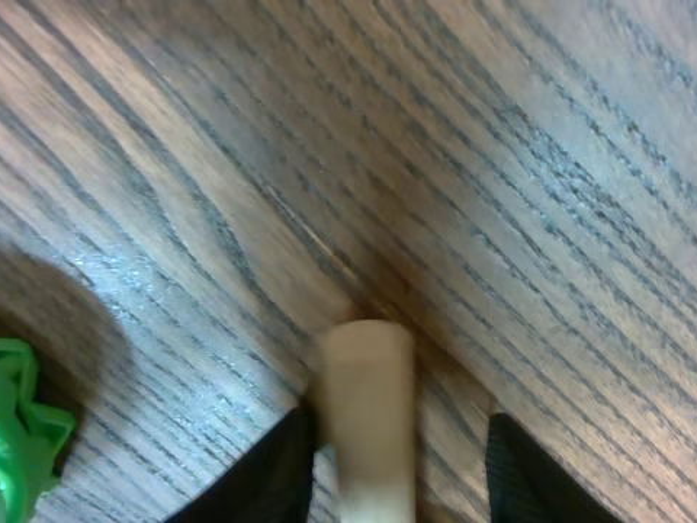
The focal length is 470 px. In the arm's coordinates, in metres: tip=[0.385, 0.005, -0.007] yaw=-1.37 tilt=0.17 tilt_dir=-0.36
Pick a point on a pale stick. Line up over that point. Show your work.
Pale stick: pixel (368, 392)
Spot straight below the gripper: (397, 430)
Gap right in the picture ≈ -0.006 m
Gap up in the picture ≈ 0.010 m
Picture right, in the arm's axes = (cos(yaw), sin(yaw)) = (cos(-1.37), sin(-1.37)) = (0.199, -0.980)
Picture up, in the arm's axes = (-sin(yaw), cos(yaw)) = (0.980, 0.199)
Move = gap right · picture right + gap up · picture up = -0.006 · (0.199, -0.980) + 0.010 · (0.980, 0.199) = (0.009, 0.008) m
New position = tip + move = (0.385, 0.005) + (0.009, 0.008) = (0.394, 0.013) m
Distance to move = √(0.009² + 0.008²) = 0.012 m
Lined up before moving (within 0.02 m)? 0.012 < 0.02, so yes
